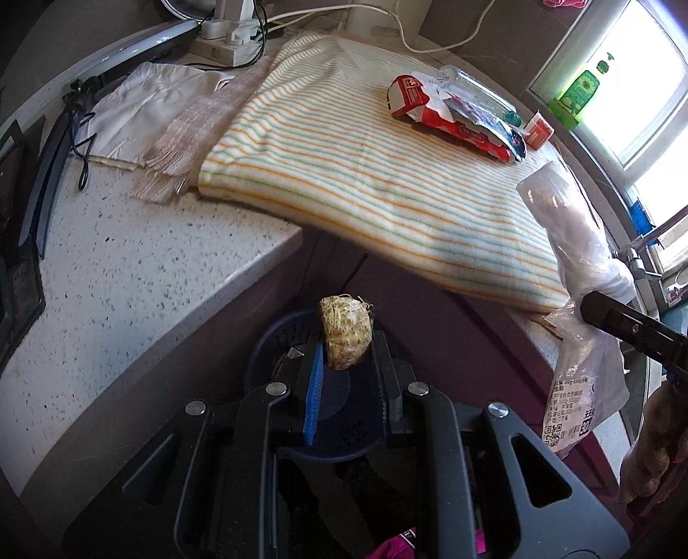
[request] From where this photo was taken, how far away is point (420,364)?
[1] 79.9 cm [2] 312.9 cm [3] 158.1 cm [4] 40.4 cm
[reply] [4] 40.4 cm
[request] Point (161,116) or point (362,289): which one is farther away from the camera?
[1] point (362,289) [2] point (161,116)
[reply] [1] point (362,289)
[request] Could you estimate how far point (456,84) is from the camera?
[1] 16.5 cm [2] 27.0 cm
[reply] [2] 27.0 cm
[request] If I'm looking through this camera, how far away is point (287,316)?
[1] 82.0 cm [2] 173.6 cm [3] 367.6 cm [4] 38.7 cm
[reply] [4] 38.7 cm
[request] Find the distance between point (233,59) and the camera.
[1] 9.0 cm [2] 5.5 cm [3] 23.6 cm [4] 14.6 cm
[reply] [3] 23.6 cm
